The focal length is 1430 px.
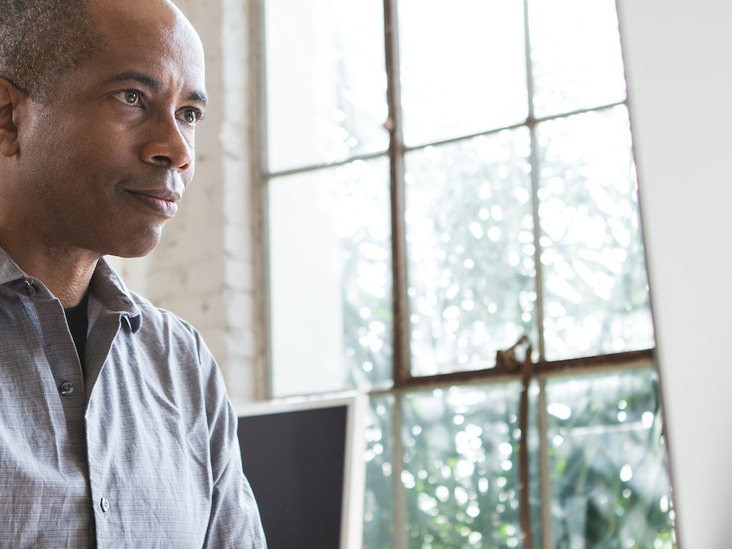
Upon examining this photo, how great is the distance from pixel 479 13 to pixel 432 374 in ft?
2.90

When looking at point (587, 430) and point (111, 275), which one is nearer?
point (111, 275)

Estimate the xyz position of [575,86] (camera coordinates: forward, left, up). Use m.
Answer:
(3.31, -0.48, 0.43)

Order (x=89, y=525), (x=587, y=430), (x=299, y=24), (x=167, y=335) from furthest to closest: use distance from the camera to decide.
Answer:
(x=299, y=24), (x=587, y=430), (x=167, y=335), (x=89, y=525)

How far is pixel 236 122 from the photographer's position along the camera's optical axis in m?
3.68

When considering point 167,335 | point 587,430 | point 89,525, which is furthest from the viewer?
point 587,430

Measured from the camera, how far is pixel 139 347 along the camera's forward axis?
145 centimetres

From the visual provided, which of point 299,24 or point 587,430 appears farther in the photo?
point 299,24

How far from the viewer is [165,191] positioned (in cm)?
141

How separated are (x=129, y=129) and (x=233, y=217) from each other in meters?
2.21

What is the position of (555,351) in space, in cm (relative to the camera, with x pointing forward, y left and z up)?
(323, -43, -17)

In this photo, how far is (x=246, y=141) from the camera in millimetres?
3713

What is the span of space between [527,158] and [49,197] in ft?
6.85

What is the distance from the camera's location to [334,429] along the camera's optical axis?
2521 millimetres

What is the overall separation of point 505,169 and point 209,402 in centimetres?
195

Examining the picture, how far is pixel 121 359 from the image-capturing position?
1.40m

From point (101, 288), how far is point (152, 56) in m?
0.24

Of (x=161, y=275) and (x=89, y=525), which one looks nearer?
(x=89, y=525)

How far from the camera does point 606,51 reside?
3.30 metres

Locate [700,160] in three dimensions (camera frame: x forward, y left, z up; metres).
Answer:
(0.64, -0.15, 0.05)

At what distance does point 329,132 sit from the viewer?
3.66 metres

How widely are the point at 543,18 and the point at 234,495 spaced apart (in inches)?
84.6

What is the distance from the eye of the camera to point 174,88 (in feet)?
4.67
